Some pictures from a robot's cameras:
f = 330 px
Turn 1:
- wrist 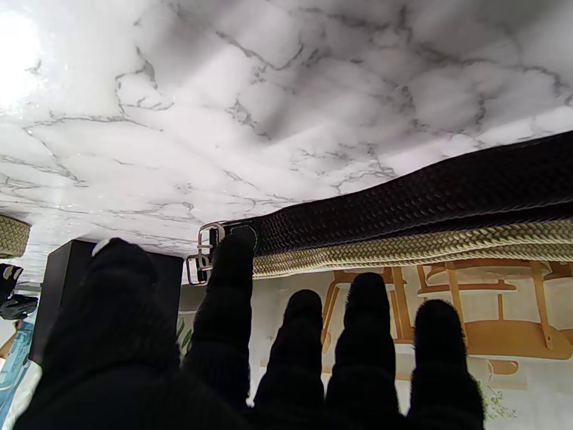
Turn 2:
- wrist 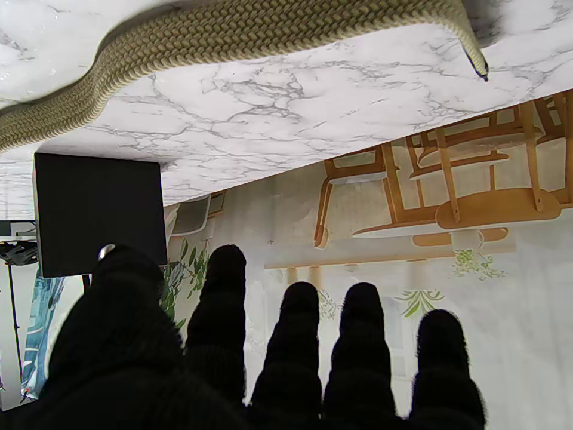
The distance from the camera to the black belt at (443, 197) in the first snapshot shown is 174 mm.
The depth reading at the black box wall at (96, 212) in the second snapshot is 404 mm.
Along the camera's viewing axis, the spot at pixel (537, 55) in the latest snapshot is 273 mm out.
